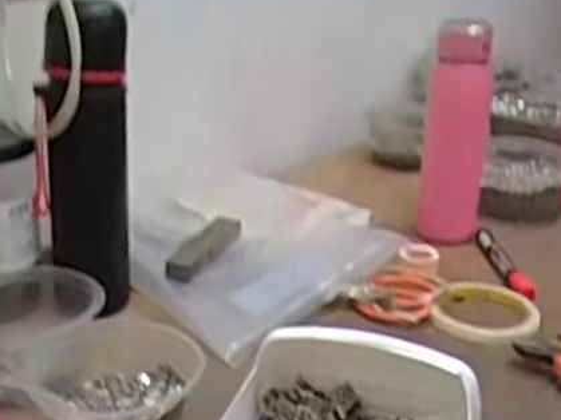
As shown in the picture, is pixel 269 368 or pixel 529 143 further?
pixel 529 143

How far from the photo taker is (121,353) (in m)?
0.656

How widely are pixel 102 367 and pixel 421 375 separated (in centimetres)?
22.4

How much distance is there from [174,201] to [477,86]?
1.066 ft

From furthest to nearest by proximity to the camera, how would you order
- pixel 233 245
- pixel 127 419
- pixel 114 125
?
pixel 233 245 > pixel 114 125 > pixel 127 419

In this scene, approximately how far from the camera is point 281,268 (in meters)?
0.870

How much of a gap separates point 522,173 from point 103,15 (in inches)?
21.97

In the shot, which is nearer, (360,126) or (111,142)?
(111,142)

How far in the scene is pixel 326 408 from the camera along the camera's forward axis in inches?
24.03

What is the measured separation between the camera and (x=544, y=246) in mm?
1005

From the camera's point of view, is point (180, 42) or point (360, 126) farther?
point (360, 126)

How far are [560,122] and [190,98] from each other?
1.704ft

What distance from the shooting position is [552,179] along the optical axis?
1071 mm

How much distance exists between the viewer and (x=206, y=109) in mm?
1060

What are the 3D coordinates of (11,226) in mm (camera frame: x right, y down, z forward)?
(-216, 13, 755)

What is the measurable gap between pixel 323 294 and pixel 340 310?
0.021 meters

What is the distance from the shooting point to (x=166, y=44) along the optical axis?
98.3 centimetres

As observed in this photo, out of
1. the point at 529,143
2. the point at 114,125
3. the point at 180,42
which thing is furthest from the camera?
the point at 529,143

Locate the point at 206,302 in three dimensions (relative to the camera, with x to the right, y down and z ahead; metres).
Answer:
(-0.062, 0.078, 0.790)

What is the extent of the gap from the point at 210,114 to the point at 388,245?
0.286 m

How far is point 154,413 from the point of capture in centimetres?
58.4

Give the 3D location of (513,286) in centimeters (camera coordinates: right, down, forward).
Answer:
(21.2, 7.0, 85.8)

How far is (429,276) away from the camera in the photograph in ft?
2.868
